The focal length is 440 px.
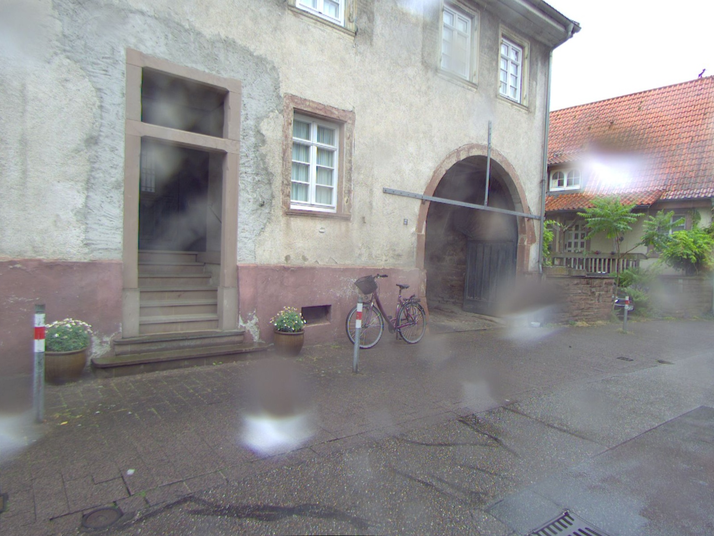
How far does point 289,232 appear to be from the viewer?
6684mm

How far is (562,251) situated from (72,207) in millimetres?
18763

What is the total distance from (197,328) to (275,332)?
1.06m

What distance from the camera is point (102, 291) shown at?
498 centimetres

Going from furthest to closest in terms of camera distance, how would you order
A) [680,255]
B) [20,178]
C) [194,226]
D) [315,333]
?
[680,255] > [194,226] > [315,333] > [20,178]

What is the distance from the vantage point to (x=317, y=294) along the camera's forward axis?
23.0 ft

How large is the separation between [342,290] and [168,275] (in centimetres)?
277

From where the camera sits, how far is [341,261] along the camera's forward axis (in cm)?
734

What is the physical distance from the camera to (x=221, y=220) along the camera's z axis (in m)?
6.00

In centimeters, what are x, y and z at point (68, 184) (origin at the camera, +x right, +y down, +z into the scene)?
(-323, -90, 478)

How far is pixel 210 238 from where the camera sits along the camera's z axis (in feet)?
24.0

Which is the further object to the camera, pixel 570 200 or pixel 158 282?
pixel 570 200

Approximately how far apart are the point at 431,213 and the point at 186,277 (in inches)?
331

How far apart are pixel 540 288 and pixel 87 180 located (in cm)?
1039

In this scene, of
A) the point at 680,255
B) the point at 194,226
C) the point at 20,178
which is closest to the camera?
the point at 20,178

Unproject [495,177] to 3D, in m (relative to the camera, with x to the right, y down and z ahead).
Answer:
(3.48, -2.20, 11.33)

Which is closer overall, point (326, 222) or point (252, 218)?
point (252, 218)

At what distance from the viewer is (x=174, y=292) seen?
20.8ft

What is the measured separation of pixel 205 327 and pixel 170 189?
8.74 ft

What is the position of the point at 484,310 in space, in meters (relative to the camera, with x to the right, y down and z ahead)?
(3.34, 1.08, 11.77)

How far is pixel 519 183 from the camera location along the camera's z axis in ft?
35.5

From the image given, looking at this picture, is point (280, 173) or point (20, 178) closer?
point (20, 178)

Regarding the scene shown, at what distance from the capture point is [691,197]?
1727 cm
